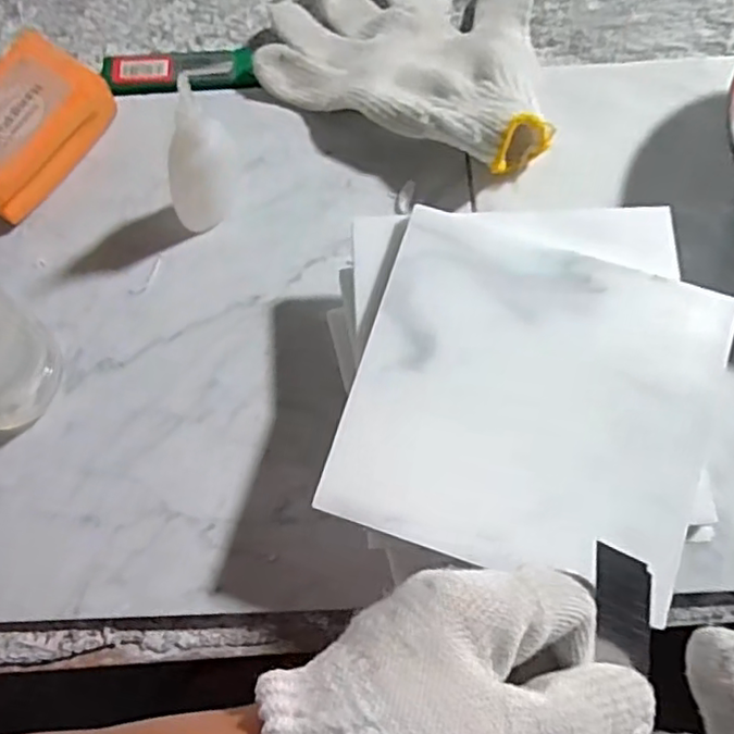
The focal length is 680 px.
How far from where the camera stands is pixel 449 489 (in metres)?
0.303

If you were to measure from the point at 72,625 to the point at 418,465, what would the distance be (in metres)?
0.196

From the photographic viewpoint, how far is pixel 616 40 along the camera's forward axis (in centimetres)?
46.3

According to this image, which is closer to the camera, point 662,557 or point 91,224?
point 662,557

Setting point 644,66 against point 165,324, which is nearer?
point 165,324

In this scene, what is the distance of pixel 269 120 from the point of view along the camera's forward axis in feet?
1.354

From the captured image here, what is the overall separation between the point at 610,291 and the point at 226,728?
0.818ft

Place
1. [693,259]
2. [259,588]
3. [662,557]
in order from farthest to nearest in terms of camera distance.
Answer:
[693,259] > [259,588] > [662,557]

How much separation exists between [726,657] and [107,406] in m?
0.294

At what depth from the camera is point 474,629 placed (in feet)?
0.695

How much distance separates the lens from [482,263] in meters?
0.332

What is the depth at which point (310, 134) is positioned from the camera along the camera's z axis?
41.1cm

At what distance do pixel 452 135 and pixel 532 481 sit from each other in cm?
19.1

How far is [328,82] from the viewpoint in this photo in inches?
15.94

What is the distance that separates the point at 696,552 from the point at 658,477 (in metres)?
0.075

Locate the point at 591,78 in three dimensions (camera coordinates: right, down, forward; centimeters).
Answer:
(12.6, -16.4, 43.4)

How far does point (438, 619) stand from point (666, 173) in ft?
1.035

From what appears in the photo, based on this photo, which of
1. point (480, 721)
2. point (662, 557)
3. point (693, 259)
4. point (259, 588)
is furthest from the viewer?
point (693, 259)

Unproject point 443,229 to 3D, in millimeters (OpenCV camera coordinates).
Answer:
(34, -63, 335)

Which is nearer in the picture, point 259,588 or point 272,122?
point 259,588

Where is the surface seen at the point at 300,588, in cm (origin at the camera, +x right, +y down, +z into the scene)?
(-3.4, 11.2, 33.1)

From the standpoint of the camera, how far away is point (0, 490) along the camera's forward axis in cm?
33.1

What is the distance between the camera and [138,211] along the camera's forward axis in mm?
390
